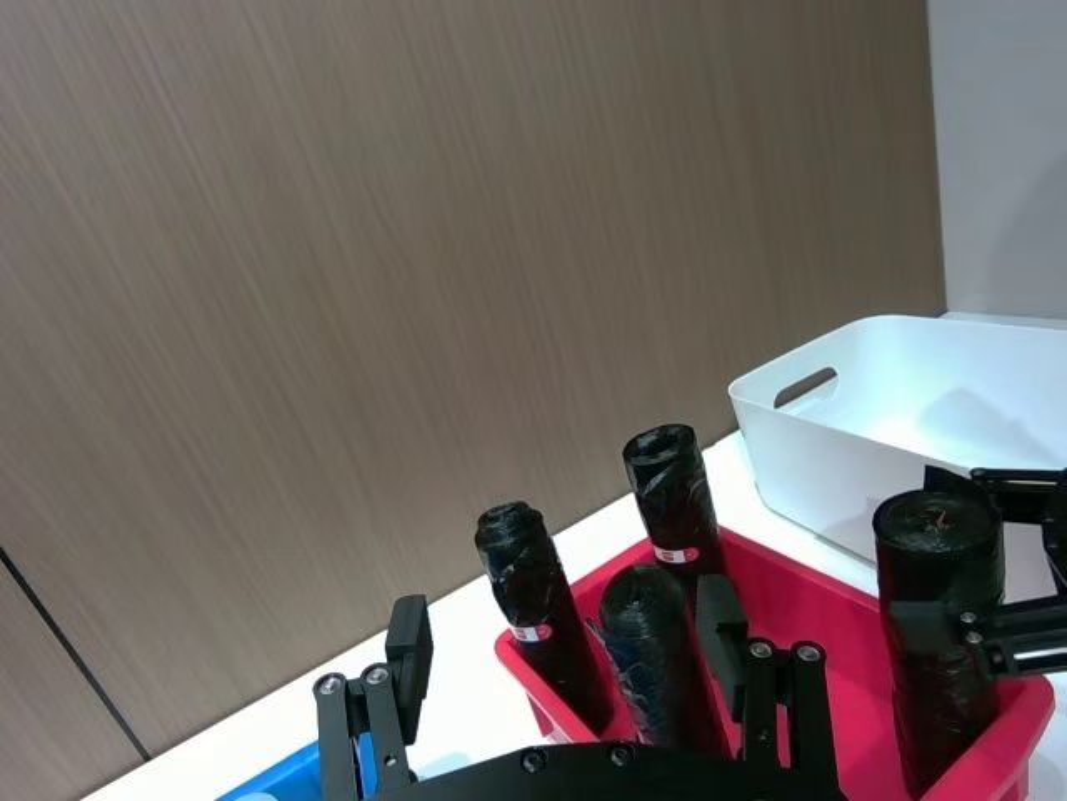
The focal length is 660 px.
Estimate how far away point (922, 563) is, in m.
0.252
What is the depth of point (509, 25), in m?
0.534
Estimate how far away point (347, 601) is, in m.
0.562
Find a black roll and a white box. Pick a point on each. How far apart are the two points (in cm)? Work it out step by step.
Black roll: at (517, 549), depth: about 36.3 cm
White box: at (961, 396), depth: about 56.7 cm
Offset across the image: about 38.9 cm
Depth offset = 56.7 - 36.3 = 20.4 cm
Distance = sqrt(offset across the image^2 + depth offset^2) = sqrt(38.9^2 + 20.4^2) = 43.9 cm
